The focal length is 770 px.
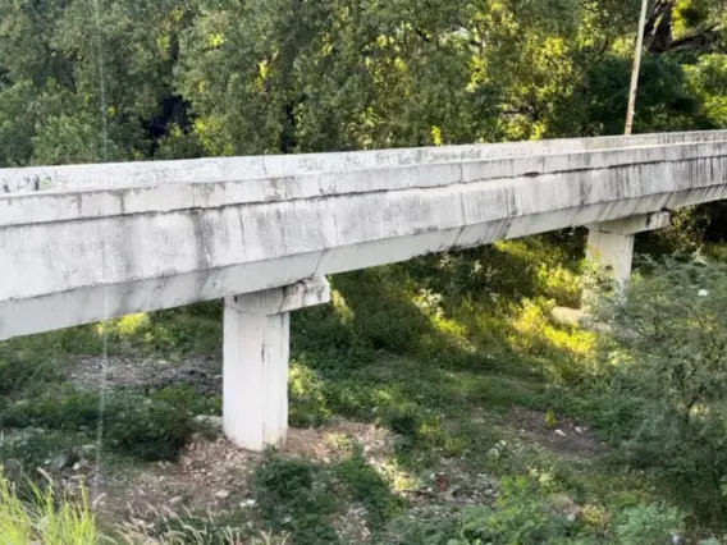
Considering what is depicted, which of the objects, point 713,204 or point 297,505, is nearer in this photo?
point 297,505

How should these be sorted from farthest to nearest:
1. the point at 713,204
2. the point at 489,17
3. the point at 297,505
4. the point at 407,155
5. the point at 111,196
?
the point at 713,204 → the point at 489,17 → the point at 407,155 → the point at 297,505 → the point at 111,196

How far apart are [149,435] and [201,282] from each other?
2.44 meters

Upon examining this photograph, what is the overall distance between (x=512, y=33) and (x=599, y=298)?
303 inches

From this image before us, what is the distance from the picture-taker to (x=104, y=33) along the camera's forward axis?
14.8 m

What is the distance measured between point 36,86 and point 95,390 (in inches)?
374

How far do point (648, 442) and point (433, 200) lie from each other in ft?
11.8

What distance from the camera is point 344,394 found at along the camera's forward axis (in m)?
10.4

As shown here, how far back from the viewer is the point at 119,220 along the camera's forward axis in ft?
21.1

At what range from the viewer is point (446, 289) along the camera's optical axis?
14508 mm

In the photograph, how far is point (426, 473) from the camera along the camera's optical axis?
8.44m

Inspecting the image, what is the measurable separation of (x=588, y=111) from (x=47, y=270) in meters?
14.1

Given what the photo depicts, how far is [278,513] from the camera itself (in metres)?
7.42

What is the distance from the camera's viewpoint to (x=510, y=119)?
59.4 ft

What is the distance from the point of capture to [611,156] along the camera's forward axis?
1159 cm

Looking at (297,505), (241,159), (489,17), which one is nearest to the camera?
(297,505)

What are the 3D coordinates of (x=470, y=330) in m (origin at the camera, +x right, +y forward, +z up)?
(1.82, 13.14, -0.99)

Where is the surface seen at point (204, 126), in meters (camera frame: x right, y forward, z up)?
(-3.06, 14.77, 2.82)

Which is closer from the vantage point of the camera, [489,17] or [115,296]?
[115,296]

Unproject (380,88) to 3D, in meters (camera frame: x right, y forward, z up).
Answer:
(0.30, 13.60, 3.24)

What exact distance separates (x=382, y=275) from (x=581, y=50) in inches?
297

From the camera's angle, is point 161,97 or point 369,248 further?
point 161,97

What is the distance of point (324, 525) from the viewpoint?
7254mm
